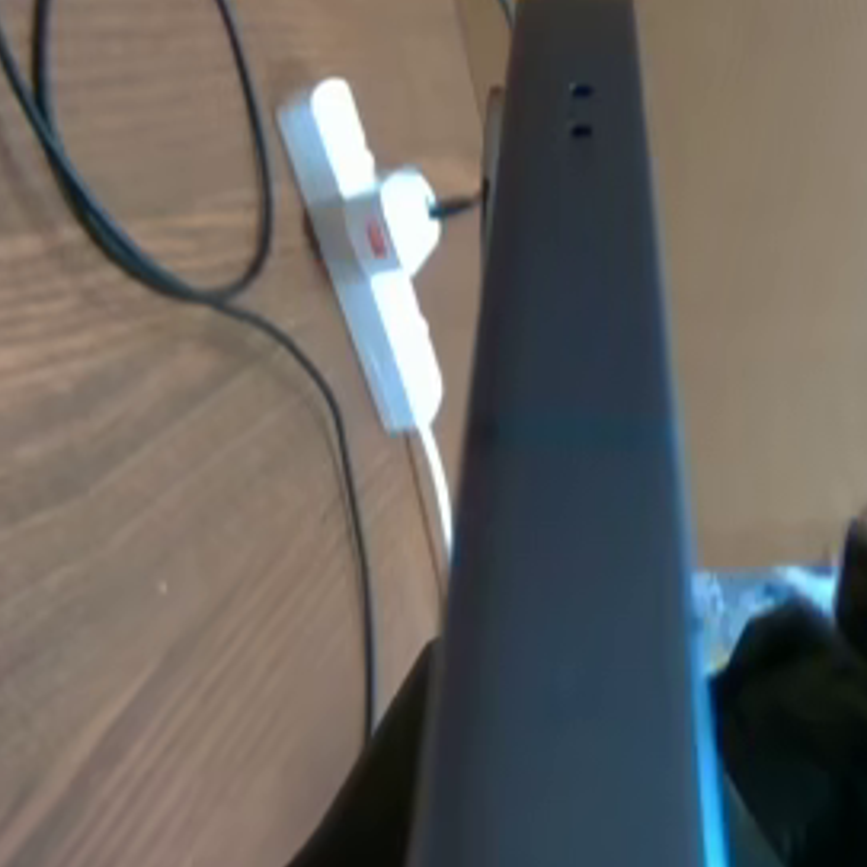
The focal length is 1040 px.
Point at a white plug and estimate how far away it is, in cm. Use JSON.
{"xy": [366, 212], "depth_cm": 56.1}
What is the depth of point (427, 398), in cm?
64.1
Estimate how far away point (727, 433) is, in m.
0.976
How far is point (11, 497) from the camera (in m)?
0.335
